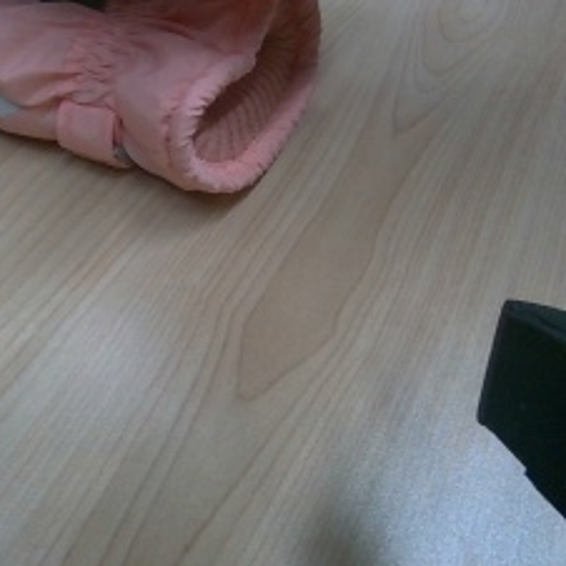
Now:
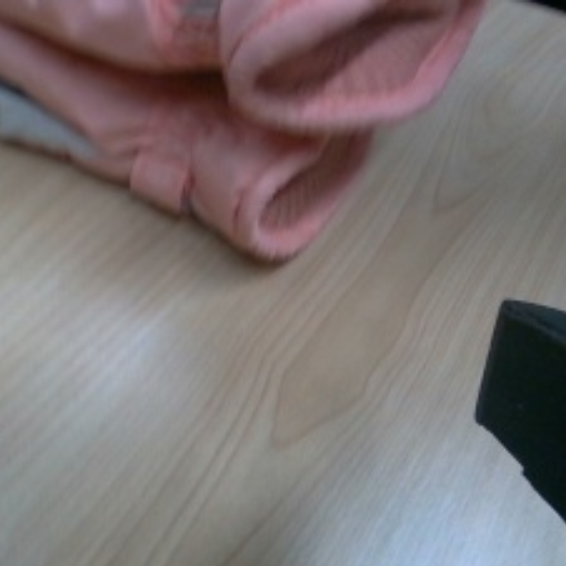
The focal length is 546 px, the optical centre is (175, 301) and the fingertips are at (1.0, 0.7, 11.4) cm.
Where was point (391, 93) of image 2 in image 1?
out of view
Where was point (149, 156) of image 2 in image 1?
[72, 103]
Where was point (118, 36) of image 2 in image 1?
out of view
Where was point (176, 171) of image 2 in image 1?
[103, 114]
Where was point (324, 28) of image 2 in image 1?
out of view
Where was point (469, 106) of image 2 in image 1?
[421, 20]
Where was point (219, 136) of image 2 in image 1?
[141, 63]
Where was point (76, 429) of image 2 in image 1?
[22, 412]
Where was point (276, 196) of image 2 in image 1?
[210, 115]
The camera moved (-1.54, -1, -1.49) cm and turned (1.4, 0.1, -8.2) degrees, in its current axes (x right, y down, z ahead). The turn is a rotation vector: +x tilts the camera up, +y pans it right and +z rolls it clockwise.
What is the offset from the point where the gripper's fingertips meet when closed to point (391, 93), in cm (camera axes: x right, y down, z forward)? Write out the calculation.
Match in image 1: out of view, so can't triangulate
Depth ≈ 16.1 cm
Right of the camera = (x - centre x) · depth / focal length = (391 - 175) · 16.1 / 546 = 6.4 cm
Down from the camera = (y - centre y) · depth / focal length = (93 - 301) · 16.1 / 546 = -6.1 cm
From the fingertips = (right, down, depth) - fingertips = (6.4, -6.1, 16.1) - (1.0, 0.7, 11.4) = (5.4, -6.8, 4.7) cm
Between the fingers? no
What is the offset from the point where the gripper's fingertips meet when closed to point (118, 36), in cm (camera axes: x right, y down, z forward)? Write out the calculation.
Match in image 1: out of view, so can't triangulate
Depth ≈ 17.4 cm
Right of the camera = (x - centre x) · depth / focal length = (118 - 175) · 17.4 / 546 = -1.8 cm
Down from the camera = (y - centre y) · depth / focal length = (36 - 301) · 17.4 / 546 = -8.4 cm
From the fingertips = (right, down, depth) - fingertips = (-1.8, -8.4, 17.4) - (1.0, 0.7, 11.4) = (-2.8, -9.1, 6.0) cm
Between the fingers? no
